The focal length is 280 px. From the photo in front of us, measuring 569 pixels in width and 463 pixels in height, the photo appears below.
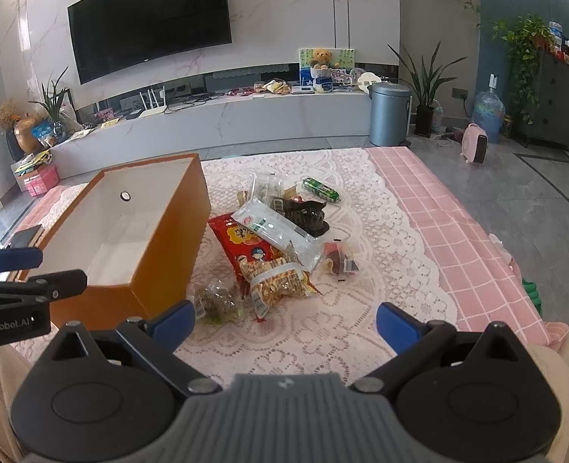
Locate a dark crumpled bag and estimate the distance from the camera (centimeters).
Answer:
(306, 216), 42.3 centimeters

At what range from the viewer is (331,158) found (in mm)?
664

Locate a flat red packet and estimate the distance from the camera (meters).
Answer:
(246,246), 0.390 meters

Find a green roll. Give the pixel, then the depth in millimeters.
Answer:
[321, 190], 523 millimeters

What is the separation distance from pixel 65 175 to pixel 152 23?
1386 millimetres

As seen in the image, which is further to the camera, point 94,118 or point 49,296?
point 94,118

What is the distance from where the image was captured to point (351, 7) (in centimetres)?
145.3

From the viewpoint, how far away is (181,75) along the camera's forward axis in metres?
1.717

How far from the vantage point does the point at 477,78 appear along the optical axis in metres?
1.729

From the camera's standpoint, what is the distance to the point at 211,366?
29.1 cm

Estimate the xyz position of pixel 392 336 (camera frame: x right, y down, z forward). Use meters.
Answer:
(0.048, 0.046, 0.113)

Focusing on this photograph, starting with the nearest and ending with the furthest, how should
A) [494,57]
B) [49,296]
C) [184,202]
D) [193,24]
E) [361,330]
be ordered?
[49,296], [361,330], [184,202], [193,24], [494,57]

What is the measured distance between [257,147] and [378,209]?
1.413 metres

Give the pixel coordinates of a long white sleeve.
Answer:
(276, 229)

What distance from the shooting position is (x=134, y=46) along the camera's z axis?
56.39 inches

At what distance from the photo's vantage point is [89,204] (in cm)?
42.1

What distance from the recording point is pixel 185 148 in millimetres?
1814

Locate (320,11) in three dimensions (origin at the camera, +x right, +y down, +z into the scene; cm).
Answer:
(23.6, -148.1, 147.7)

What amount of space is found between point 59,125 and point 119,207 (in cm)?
203.5

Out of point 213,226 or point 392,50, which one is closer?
point 213,226

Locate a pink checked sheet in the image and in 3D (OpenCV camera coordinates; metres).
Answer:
(461,246), at (0.294, 0.024, 0.406)

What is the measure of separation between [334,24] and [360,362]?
6.629 feet

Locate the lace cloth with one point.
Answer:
(329, 337)
